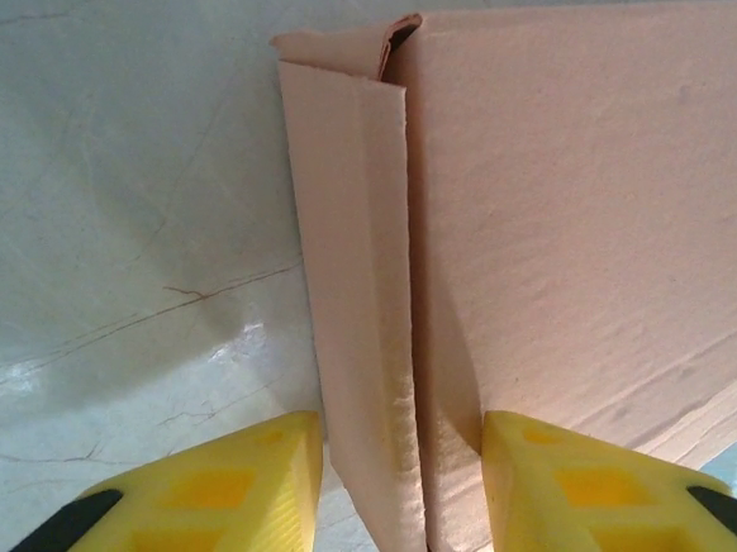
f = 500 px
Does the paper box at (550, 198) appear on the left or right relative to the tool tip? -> Right.
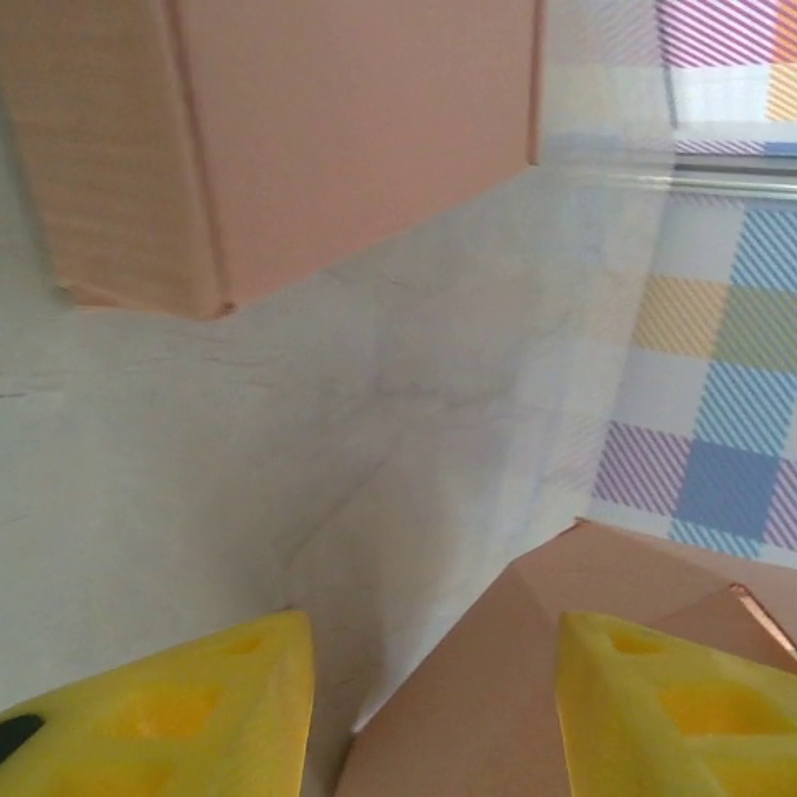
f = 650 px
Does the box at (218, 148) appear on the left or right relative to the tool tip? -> Left.
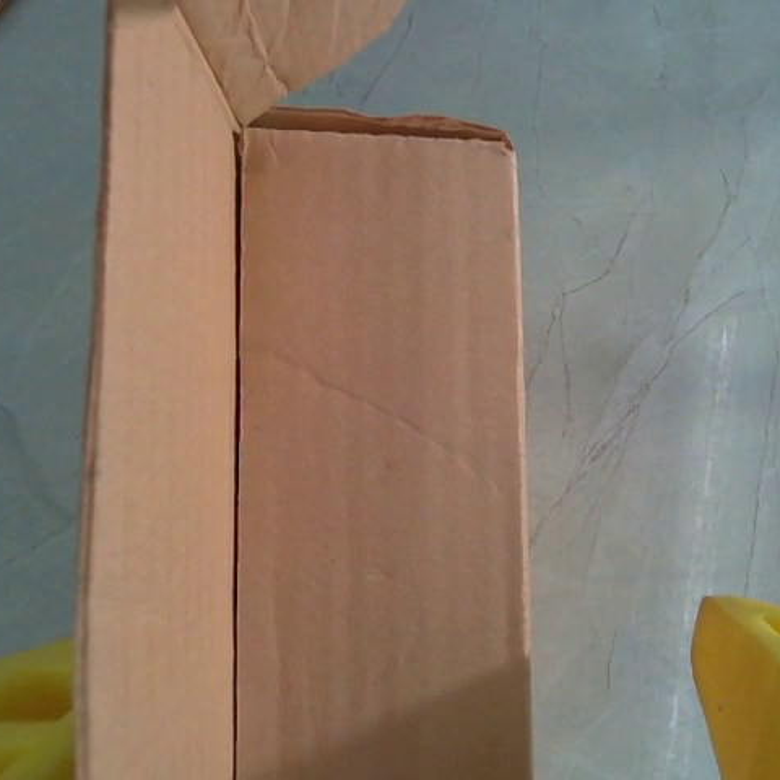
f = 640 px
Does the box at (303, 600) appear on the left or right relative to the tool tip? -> Left.
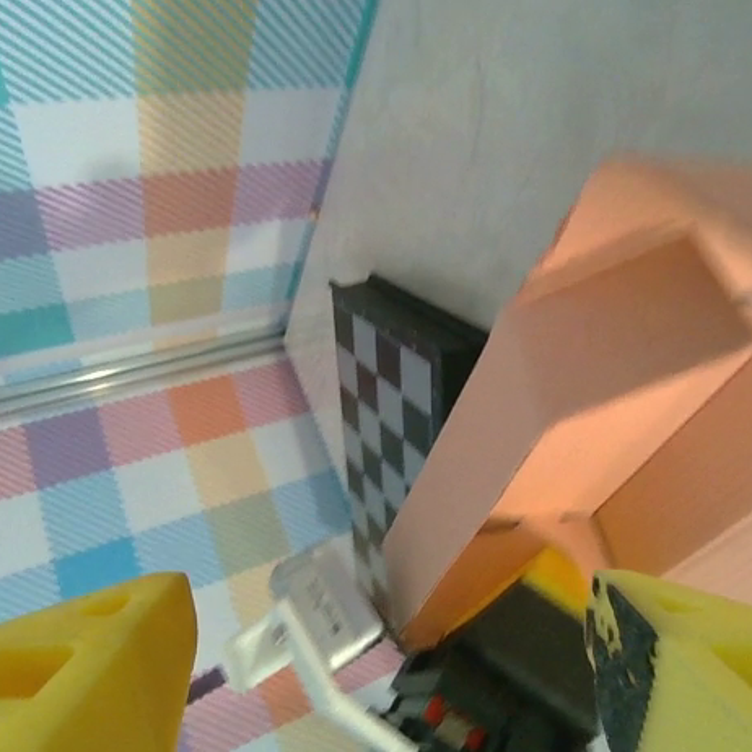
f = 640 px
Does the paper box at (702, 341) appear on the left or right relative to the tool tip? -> Right.
